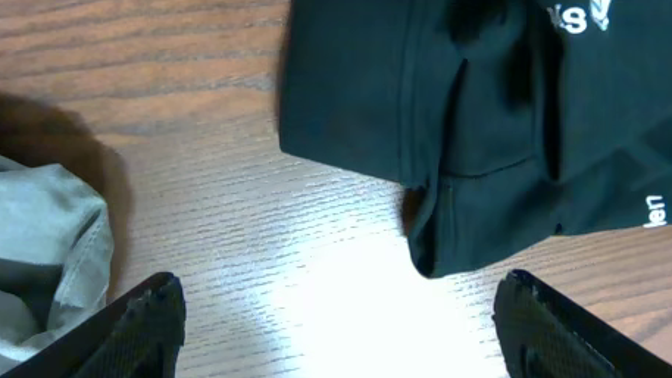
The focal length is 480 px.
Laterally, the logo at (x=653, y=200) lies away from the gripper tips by 17 centimeters right.
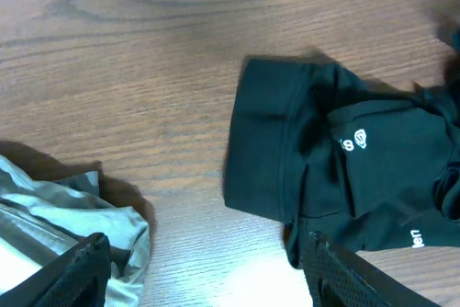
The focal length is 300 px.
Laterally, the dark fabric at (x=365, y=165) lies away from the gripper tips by 14 centimeters right.
